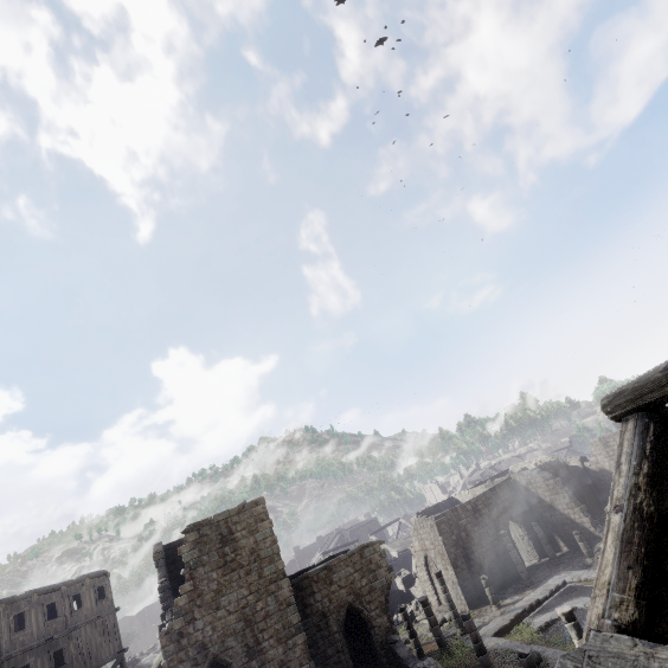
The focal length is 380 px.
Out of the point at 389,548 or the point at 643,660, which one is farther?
the point at 389,548

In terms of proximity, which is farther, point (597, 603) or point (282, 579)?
point (282, 579)

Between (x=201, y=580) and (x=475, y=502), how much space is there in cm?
2407

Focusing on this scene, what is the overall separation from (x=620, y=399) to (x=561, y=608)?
13369 mm

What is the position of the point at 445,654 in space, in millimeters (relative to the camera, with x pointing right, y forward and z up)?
(6007, 19162, -17151)

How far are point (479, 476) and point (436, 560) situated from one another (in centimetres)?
5156

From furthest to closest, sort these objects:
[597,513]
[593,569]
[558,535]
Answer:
1. [597,513]
2. [558,535]
3. [593,569]

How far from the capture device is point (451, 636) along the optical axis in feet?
80.5

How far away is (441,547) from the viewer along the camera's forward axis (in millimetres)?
29530

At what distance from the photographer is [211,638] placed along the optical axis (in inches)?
674

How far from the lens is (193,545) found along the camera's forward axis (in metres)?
18.9

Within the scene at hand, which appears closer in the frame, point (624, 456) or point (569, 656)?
point (569, 656)

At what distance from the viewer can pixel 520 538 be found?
32.8 m

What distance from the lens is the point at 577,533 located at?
1050 inches

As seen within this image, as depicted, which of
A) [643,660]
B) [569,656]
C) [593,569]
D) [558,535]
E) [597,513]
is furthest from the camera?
[597,513]

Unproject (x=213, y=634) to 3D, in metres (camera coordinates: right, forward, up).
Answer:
(-5.48, 17.22, -13.97)

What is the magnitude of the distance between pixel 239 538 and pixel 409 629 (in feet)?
43.4

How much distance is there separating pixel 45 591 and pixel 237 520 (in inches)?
635

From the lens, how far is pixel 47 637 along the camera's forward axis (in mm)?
23596

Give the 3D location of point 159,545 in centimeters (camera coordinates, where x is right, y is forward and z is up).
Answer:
(-998, 2190, -1235)

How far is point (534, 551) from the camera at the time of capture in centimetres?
3179

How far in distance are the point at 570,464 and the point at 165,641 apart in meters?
40.6

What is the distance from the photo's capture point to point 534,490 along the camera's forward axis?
1295 inches
